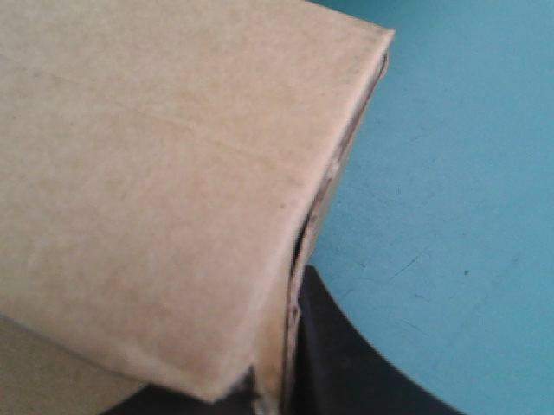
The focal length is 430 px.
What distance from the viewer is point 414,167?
0.332 metres

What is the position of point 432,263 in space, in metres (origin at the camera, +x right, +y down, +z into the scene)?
(0.113, 0.055, 0.312)

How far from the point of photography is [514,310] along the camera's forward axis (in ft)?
0.987

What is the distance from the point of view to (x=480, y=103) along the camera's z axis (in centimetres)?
34.2

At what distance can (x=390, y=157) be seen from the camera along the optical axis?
33.6 cm

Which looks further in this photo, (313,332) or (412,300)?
(412,300)

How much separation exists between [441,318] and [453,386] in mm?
44

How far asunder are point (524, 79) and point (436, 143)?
0.296 feet

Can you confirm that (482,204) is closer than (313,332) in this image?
No

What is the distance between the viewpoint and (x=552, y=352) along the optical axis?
0.960ft

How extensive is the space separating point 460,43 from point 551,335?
9.13 inches

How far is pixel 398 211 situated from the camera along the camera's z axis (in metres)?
0.324

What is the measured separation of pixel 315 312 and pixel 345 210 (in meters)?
0.238

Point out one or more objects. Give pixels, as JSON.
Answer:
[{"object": "box", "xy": [156, 173]}]

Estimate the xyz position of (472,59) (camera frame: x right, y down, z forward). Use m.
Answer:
(0.160, -0.105, 0.352)

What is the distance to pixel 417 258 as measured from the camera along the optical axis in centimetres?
31.4

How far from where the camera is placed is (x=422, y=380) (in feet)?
0.963
